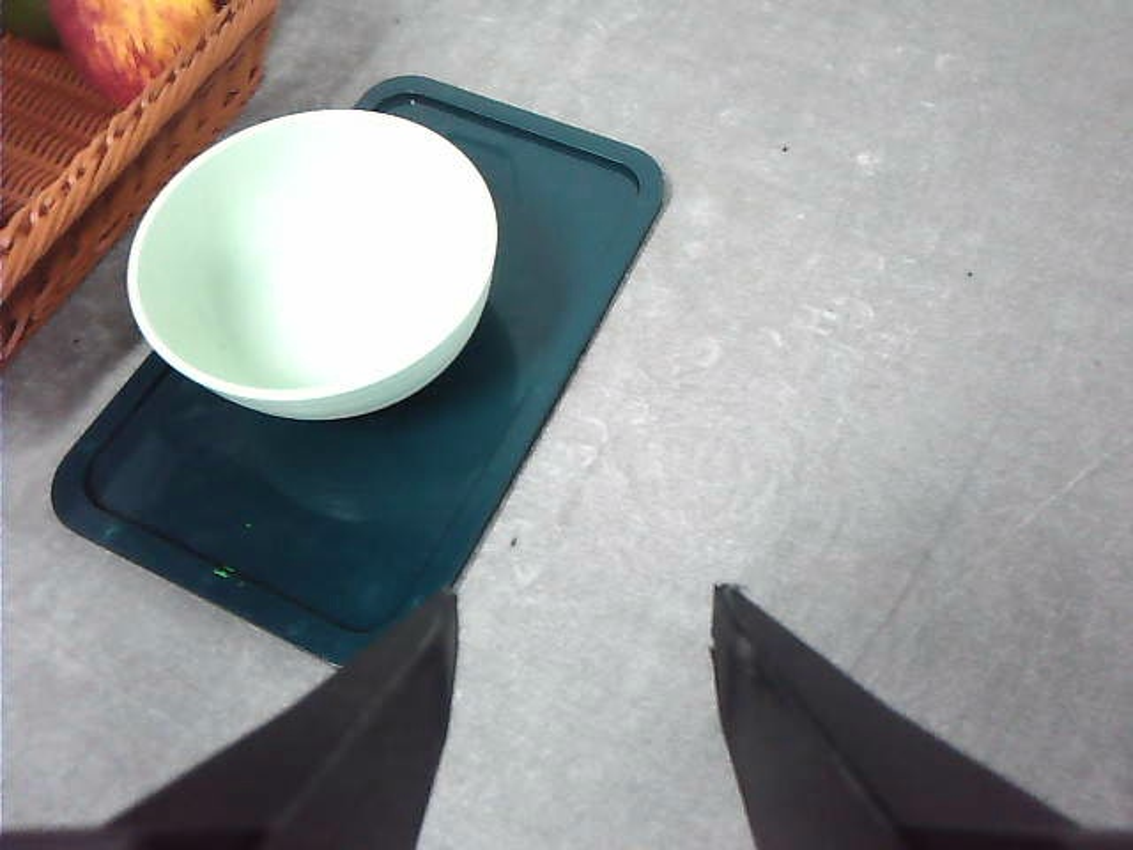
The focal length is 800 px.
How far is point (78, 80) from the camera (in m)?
0.408
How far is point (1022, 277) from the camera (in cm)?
36.6
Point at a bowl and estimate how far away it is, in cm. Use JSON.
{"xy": [316, 257], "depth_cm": 34.3}
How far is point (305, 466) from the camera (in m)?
0.322
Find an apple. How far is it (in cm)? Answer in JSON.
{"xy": [123, 34], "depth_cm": 34.5}
